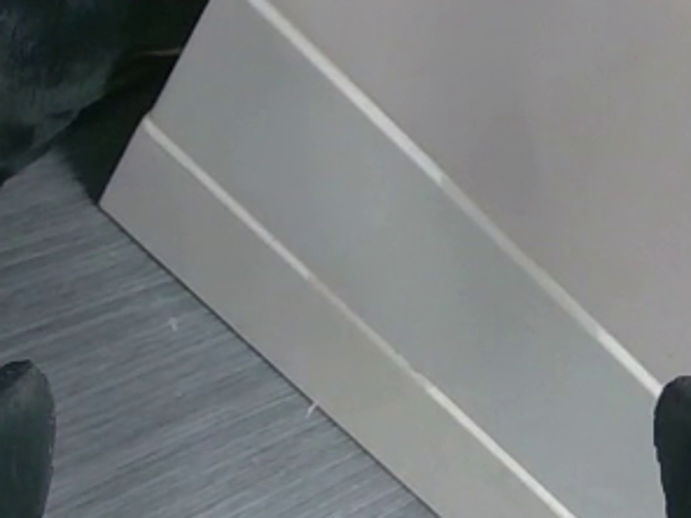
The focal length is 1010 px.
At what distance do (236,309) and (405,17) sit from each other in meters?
0.165

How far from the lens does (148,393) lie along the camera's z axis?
1.068 ft

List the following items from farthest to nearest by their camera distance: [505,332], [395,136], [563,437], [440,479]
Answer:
[440,479], [563,437], [505,332], [395,136]

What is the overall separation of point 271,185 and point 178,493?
4.95 inches

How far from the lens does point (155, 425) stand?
32.4 cm

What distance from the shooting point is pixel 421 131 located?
0.193m

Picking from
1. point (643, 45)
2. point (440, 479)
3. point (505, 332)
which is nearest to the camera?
point (643, 45)

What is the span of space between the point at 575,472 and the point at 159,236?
143mm

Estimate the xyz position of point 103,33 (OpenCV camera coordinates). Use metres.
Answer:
(-0.055, -0.052, 0.232)

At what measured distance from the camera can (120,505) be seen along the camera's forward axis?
0.314 m

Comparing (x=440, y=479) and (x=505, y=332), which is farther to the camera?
(x=440, y=479)

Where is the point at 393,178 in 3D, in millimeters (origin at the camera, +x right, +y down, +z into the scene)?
(10, -17, 210)

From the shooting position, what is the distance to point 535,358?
229mm

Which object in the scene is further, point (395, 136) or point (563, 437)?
point (563, 437)

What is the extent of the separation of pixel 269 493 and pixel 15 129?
15.1 cm

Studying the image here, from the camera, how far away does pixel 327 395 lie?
0.328 metres

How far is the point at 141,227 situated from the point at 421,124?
0.152 m

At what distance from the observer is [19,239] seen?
1.059 ft

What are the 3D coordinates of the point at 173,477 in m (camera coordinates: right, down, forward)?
(-0.055, 0.070, 0.322)

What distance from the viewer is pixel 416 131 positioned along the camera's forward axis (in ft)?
0.637

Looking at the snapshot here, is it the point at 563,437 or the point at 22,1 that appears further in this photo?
the point at 563,437

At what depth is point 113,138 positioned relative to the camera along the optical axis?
0.342 meters
